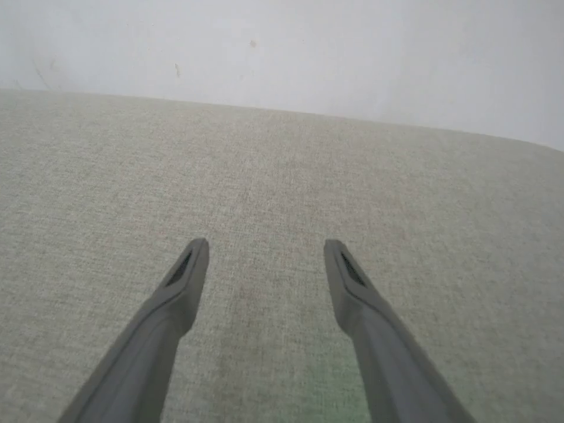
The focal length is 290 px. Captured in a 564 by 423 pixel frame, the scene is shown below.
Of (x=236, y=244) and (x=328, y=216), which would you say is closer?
(x=236, y=244)

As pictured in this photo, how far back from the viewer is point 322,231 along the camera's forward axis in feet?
0.53

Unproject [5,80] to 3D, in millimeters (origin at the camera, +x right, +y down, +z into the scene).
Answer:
(-515, -245, 494)

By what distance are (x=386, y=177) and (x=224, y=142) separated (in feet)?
0.42

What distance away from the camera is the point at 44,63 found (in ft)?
1.54

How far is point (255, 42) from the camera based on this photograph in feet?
1.38

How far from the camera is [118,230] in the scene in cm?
14.5

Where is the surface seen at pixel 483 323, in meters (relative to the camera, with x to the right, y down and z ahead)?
(0.088, 0.049, 0.129)

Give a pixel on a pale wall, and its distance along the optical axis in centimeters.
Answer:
(269, 47), 42.4 centimeters

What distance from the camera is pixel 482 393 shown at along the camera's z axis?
108mm

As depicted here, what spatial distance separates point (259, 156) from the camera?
0.719ft

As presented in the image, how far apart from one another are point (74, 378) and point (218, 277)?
6.3 centimetres

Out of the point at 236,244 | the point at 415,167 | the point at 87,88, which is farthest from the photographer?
the point at 87,88

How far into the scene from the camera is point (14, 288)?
115mm

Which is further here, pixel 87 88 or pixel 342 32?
pixel 87 88

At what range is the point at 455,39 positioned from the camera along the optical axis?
15.57 inches

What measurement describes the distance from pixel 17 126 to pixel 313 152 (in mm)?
251

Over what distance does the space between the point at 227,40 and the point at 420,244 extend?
16.12 inches
